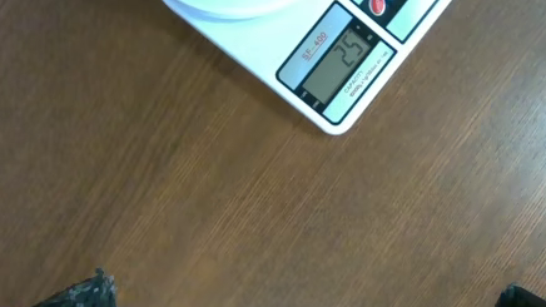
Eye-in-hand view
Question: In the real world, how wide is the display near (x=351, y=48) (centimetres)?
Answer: roughly 2.1 centimetres

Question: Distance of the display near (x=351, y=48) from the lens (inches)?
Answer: roughly 11.0 inches

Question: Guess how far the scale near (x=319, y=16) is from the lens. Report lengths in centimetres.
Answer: roughly 27.8 centimetres

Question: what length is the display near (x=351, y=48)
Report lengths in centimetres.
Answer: roughly 5.1 centimetres

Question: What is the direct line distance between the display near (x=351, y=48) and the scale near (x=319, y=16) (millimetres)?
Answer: roughly 30 millimetres

